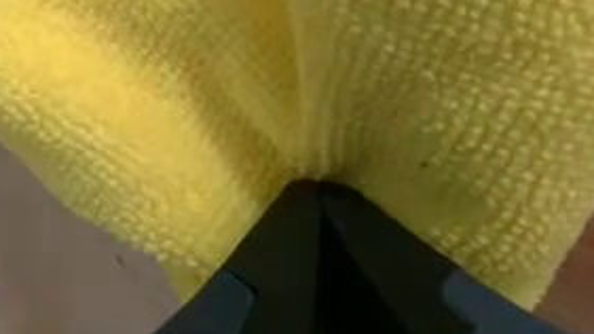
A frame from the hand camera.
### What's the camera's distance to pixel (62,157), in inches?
4 inches

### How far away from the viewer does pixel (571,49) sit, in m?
0.09 meters

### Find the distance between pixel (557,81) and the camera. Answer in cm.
9 centimeters

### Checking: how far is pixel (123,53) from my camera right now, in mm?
114 millimeters

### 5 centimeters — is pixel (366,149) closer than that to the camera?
no

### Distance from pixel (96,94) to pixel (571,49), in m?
0.07 meters

